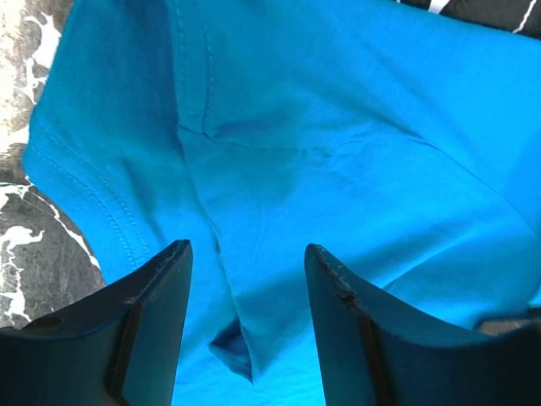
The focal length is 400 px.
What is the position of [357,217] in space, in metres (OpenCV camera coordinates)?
(0.041, 0.007, 0.190)

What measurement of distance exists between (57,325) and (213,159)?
0.090 metres

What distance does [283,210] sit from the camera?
0.176m

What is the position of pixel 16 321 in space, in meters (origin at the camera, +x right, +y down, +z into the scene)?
(-0.115, 0.054, 0.175)

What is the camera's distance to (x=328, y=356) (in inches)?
4.34

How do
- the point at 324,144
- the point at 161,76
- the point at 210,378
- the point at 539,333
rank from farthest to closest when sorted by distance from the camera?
the point at 210,378 → the point at 324,144 → the point at 161,76 → the point at 539,333

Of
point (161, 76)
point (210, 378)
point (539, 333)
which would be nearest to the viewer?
point (539, 333)

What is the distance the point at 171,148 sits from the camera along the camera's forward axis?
0.465 feet

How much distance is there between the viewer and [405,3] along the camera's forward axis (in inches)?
5.43

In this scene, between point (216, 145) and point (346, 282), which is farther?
point (216, 145)

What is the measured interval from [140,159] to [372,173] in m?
0.098

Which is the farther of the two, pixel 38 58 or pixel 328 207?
pixel 328 207

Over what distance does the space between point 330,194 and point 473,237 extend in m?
0.099

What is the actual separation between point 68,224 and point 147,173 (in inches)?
1.55

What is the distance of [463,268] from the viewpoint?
9.36 inches

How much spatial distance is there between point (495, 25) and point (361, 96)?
0.058 m

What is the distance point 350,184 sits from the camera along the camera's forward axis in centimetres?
17.8

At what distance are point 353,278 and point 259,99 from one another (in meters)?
0.068

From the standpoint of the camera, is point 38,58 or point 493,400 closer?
point 493,400

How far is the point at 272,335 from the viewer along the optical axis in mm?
199

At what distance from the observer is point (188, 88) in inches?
5.09

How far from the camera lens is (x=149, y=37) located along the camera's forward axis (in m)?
0.119

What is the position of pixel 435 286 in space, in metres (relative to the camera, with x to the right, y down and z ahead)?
(0.096, 0.048, 0.236)
